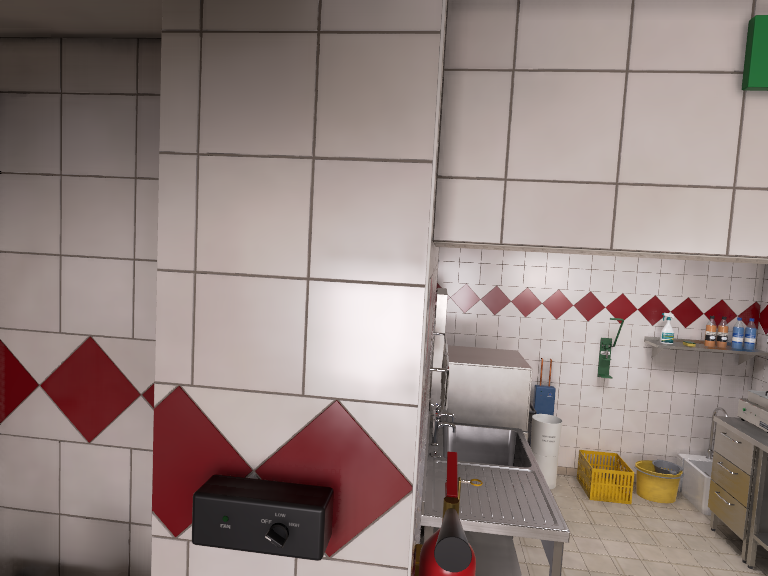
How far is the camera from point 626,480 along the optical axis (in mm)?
4173

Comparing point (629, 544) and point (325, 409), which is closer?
point (325, 409)

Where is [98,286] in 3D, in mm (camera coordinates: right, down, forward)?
(-719, -4, 1206)

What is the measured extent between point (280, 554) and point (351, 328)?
0.374 meters

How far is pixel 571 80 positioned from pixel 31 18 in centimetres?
117.8

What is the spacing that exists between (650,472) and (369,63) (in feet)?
14.769

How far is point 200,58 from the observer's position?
2.623 feet

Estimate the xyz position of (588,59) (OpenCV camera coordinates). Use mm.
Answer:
(371, -414, 869)

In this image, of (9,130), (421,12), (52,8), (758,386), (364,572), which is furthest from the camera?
(758,386)

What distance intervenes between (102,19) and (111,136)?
0.835 ft

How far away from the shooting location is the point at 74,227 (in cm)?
120.3

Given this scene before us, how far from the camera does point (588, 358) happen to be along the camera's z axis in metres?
4.454

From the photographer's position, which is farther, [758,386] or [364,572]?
[758,386]

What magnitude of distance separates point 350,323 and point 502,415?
2768mm

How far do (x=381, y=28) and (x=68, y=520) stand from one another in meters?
1.408

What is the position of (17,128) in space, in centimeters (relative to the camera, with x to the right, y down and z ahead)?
(-92.1, -40.1, 120.3)

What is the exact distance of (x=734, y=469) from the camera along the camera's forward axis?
3.441 metres

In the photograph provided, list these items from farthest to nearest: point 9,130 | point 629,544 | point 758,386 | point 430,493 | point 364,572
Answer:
point 758,386 > point 629,544 > point 430,493 > point 9,130 > point 364,572

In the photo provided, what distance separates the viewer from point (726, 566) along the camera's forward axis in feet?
10.758

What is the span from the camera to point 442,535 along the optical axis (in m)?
0.825

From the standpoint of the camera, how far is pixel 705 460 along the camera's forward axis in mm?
4276

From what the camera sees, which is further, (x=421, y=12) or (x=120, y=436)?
(x=120, y=436)

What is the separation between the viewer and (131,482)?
48.58 inches
